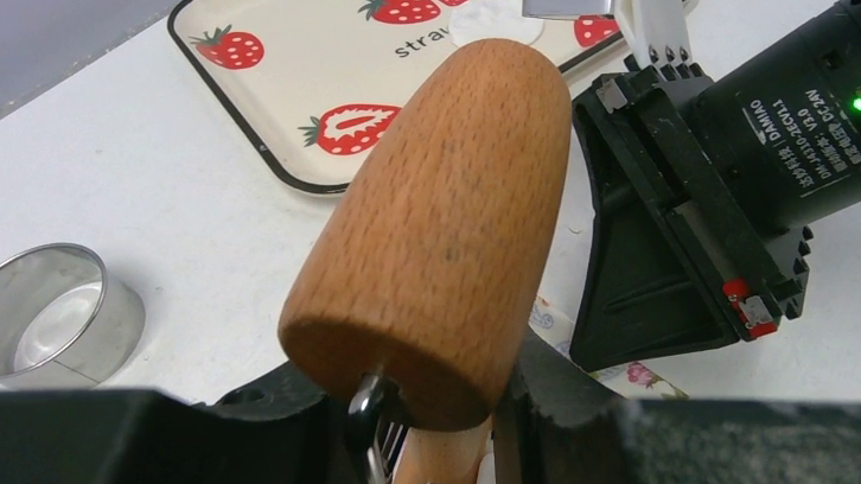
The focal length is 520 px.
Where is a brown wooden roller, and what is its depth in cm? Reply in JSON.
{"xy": [409, 301], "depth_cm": 6.4}
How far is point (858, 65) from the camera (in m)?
0.133
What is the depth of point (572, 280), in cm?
26.6
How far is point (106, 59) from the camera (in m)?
0.395
